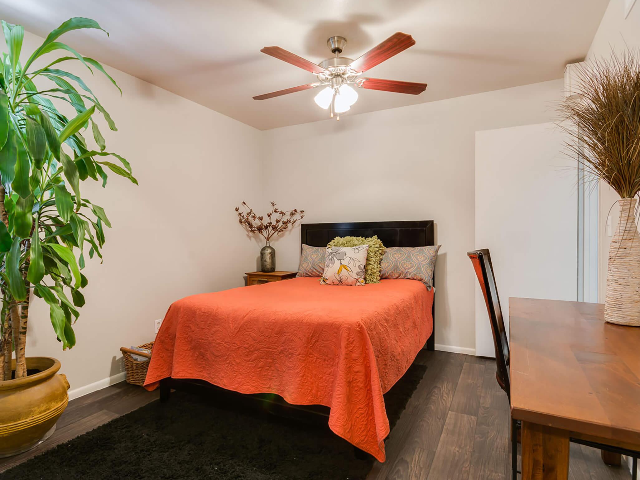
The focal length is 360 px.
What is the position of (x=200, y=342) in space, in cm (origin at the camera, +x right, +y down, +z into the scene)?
(-77, 66, 229)

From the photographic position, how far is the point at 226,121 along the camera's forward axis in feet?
13.3

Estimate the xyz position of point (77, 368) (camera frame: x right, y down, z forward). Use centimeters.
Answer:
(-177, 93, 257)

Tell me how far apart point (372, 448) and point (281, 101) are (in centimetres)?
315

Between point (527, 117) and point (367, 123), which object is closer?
point (527, 117)

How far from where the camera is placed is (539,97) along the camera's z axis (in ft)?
10.9

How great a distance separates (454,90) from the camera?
3.45 metres

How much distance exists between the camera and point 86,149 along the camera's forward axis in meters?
1.93

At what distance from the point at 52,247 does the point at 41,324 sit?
90 centimetres

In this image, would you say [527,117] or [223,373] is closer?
[223,373]

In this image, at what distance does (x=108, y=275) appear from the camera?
2.78m

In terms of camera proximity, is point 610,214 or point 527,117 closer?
point 610,214

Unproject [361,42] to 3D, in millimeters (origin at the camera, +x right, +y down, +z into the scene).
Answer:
(292, -1397, 2565)

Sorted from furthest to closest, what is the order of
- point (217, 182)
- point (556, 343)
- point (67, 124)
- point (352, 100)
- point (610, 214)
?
point (217, 182), point (352, 100), point (610, 214), point (67, 124), point (556, 343)

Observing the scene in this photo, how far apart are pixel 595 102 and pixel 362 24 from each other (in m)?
1.48

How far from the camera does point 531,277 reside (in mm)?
3093

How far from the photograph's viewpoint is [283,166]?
15.1 feet

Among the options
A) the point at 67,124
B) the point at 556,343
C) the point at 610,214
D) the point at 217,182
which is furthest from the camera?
the point at 217,182

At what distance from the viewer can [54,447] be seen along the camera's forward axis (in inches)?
74.5

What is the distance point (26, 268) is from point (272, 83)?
2.34m

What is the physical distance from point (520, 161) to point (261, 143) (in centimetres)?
300

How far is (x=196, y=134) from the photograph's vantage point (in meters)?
3.65

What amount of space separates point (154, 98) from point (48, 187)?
5.41 ft
